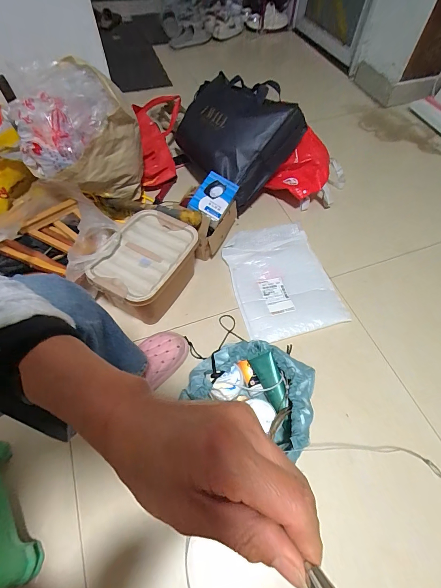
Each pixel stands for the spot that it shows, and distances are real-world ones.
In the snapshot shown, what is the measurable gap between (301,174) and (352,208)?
228mm

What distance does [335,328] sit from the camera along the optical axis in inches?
32.94

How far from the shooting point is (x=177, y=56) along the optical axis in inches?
70.42

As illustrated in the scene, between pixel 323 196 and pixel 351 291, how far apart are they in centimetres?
37.5

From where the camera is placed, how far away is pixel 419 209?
110.8cm

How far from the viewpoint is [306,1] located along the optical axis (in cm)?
184.2

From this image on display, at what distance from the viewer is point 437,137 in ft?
4.298

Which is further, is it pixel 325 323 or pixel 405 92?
pixel 405 92

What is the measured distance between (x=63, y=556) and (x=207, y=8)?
249.5 centimetres

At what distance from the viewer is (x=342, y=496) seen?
2.223 ft

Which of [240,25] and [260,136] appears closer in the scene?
[260,136]

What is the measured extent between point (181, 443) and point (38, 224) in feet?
2.925

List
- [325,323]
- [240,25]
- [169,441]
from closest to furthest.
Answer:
[169,441] < [325,323] < [240,25]

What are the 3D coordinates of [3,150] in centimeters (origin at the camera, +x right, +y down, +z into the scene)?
(-56.2, -37.1, 78.7)

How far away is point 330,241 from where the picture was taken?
101.8 centimetres

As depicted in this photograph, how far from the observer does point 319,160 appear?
1.030 metres

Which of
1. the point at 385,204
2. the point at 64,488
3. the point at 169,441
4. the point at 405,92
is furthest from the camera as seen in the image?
the point at 405,92

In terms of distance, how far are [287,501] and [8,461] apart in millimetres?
763

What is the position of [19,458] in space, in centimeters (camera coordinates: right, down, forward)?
(-43.6, 35.8, 66.0)

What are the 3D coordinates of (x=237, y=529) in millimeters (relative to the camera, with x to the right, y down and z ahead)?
(8, 111, 144)

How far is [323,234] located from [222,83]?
2.105 feet

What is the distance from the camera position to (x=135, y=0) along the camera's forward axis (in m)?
2.025

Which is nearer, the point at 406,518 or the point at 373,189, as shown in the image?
the point at 406,518
